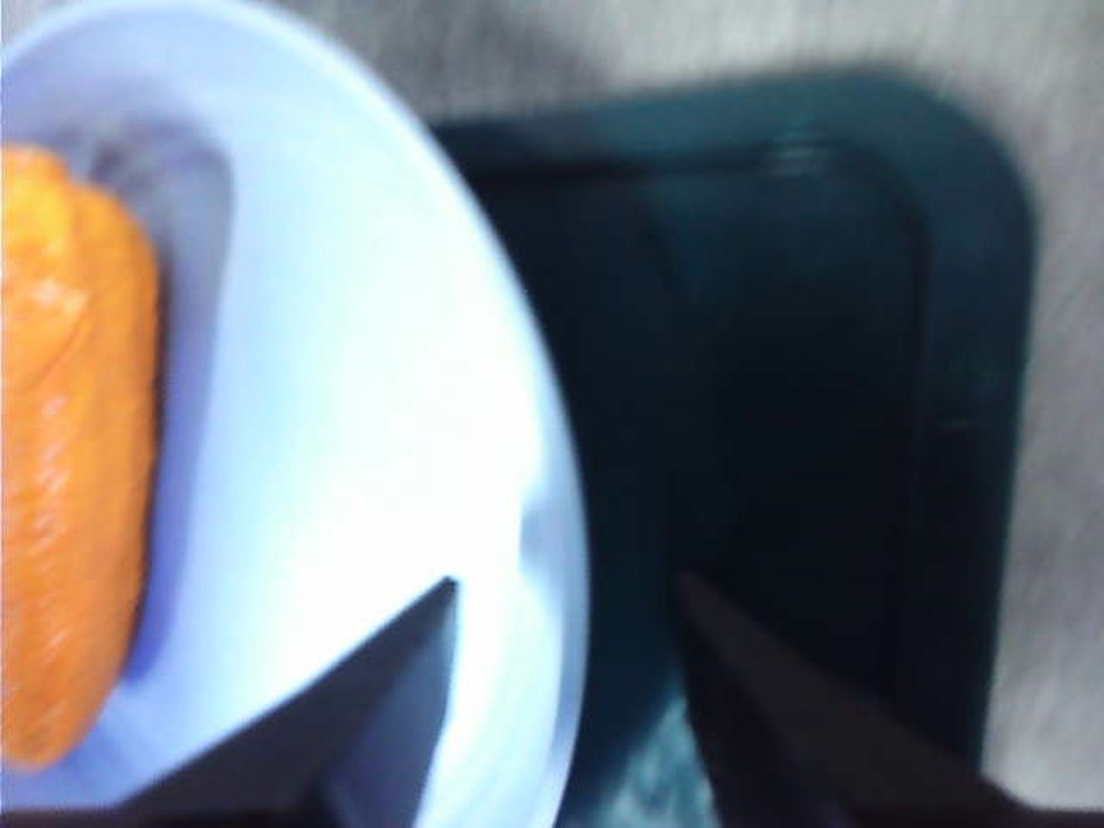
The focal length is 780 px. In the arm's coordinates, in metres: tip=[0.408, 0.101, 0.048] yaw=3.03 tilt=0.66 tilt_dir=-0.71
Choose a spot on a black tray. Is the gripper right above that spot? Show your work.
Black tray: pixel (811, 345)
Spot straight below the gripper: (608, 583)
Error right in the image ≈ 0.033 m
Error up in the image ≈ 0.040 m
Image right, in the arm's axes = (cos(yaw), sin(yaw)) = (cos(3.03), sin(3.03)) = (-0.994, 0.111)
Image up, in the arm's axes = (-sin(yaw), cos(yaw)) = (-0.111, -0.994)
Move = error right · image right + error up · image up = 0.033 · (-0.994, 0.111) + 0.040 · (-0.111, -0.994) = (-0.037, -0.036) m
New position = tip + move = (0.408, 0.101) + (-0.037, -0.036) = (0.371, 0.065) m
Length of the move = √((-0.037)² + (-0.036)²) = 0.052 m
Lined up (within 0.02 m)? 0.052 ≥ 0.02, so no
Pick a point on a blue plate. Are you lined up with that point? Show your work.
Blue plate: pixel (347, 397)
Spot straight below the gripper: (608, 583)
Error right in the image ≈ -0.056 m
Error up in the image ≈ 0.031 m
Image right, in the arm's axes = (cos(yaw), sin(yaw)) = (cos(3.03), sin(3.03)) = (-0.994, 0.111)
Image up, in the arm's axes = (-sin(yaw), cos(yaw)) = (-0.111, -0.994)
Move = error right · image right + error up · image up = -0.056 · (-0.994, 0.111) + 0.031 · (-0.111, -0.994) = (0.052, -0.037) m
New position = tip + move = (0.408, 0.101) + (0.052, -0.037) = (0.460, 0.064) m
Length of the move = √(0.052² + (-0.037)²) = 0.064 m
Lined up (within 0.02 m)? 0.064 ≥ 0.02, so no
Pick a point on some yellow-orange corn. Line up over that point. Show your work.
Yellow-orange corn: pixel (69, 449)
Spot straight below the gripper: (608, 583)
Error right in the image ≈ -0.101 m
Error up in the image ≈ 0.020 m
Image right, in the arm's axes = (cos(yaw), sin(yaw)) = (cos(3.03), sin(3.03)) = (-0.994, 0.111)
Image up, in the arm's axes = (-sin(yaw), cos(yaw)) = (-0.111, -0.994)
Move = error right · image right + error up · image up = -0.101 · (-0.994, 0.111) + 0.020 · (-0.111, -0.994) = (0.098, -0.031) m
New position = tip + move = (0.408, 0.101) + (0.098, -0.031) = (0.506, 0.070) m
Length of the move = √(0.098² + (-0.031)²) = 0.103 m
Already lined up (within 0.02 m)? 0.103 ≥ 0.02, so no
